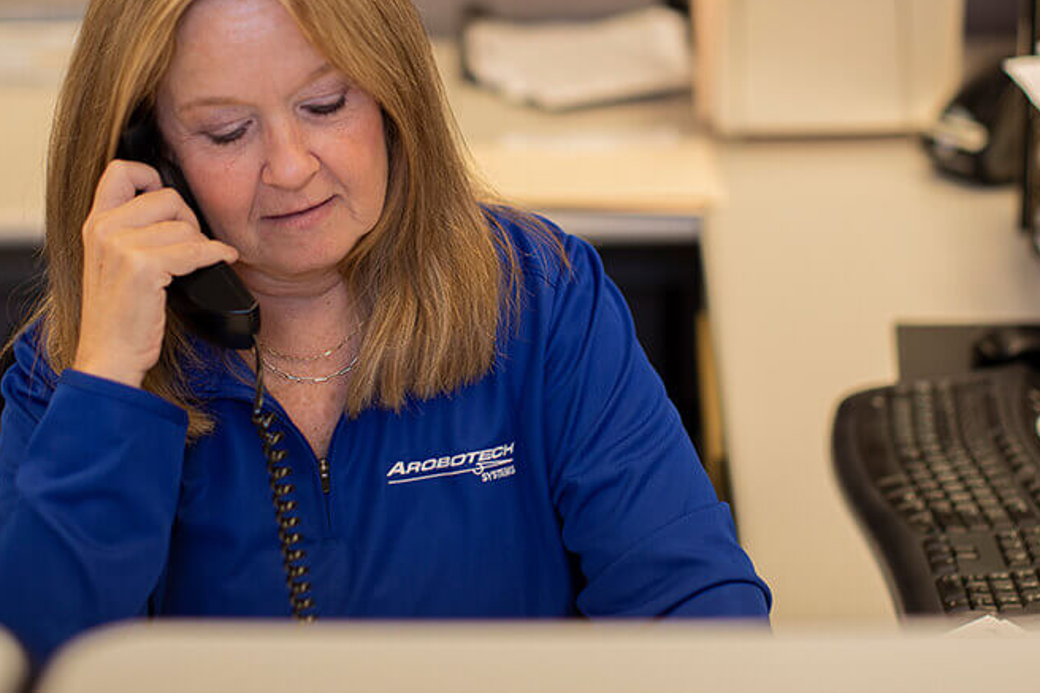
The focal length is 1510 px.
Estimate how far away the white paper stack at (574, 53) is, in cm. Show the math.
Endpoints: (461, 66), (690, 53)
Actual size ≈ 34.4 cm
Size in the image = √((690 - 461)² + (66 - 53)²) = 229 px
Depth = focal length × actual size / size in the image = 1510 × 34.4 / 229 = 226.8 cm
